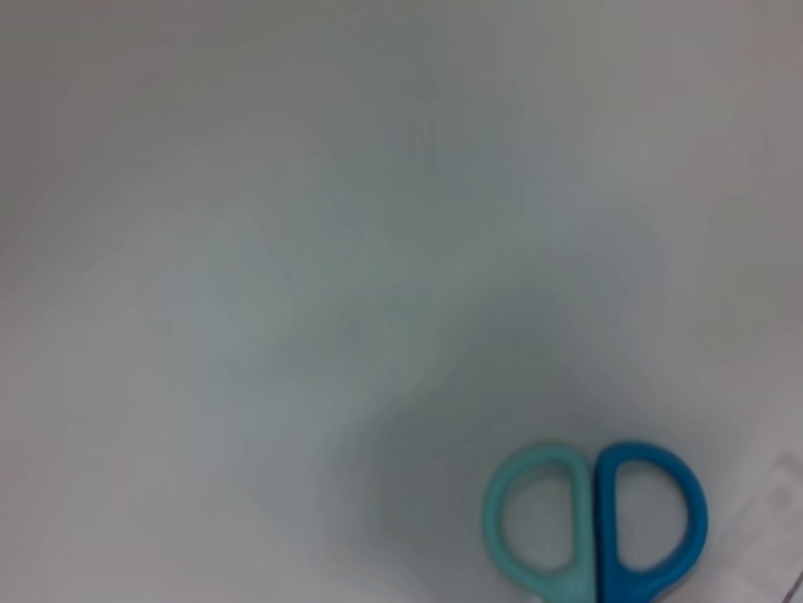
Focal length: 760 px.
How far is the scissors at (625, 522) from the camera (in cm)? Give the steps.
Physical span ≈ 5.5 cm
Endpoints: (482, 522), (707, 522)
Apparent span = 707 - 482 = 225 px
Distance from the camera = focal length · physical span / apparent span = 760 · 5.5 / 225 = 18.6 cm
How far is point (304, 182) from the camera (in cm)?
19.7
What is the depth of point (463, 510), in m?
0.191
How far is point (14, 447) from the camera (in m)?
0.196
